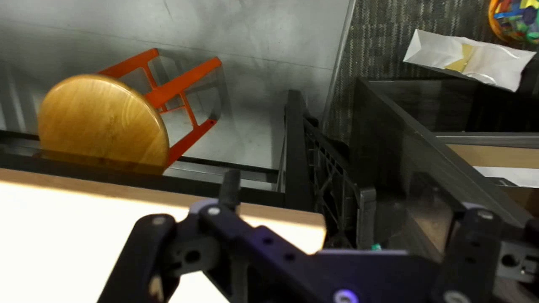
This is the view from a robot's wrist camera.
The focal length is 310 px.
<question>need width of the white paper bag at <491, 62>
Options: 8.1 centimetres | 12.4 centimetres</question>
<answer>12.4 centimetres</answer>
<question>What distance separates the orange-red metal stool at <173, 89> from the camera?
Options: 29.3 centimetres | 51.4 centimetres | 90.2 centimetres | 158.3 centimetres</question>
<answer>90.2 centimetres</answer>
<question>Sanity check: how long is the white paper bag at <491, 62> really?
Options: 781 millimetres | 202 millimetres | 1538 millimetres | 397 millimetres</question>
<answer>397 millimetres</answer>
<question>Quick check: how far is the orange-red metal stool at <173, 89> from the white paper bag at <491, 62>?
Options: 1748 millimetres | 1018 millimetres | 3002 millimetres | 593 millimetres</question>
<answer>1018 millimetres</answer>
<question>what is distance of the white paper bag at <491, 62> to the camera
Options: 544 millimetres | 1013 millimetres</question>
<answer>1013 millimetres</answer>
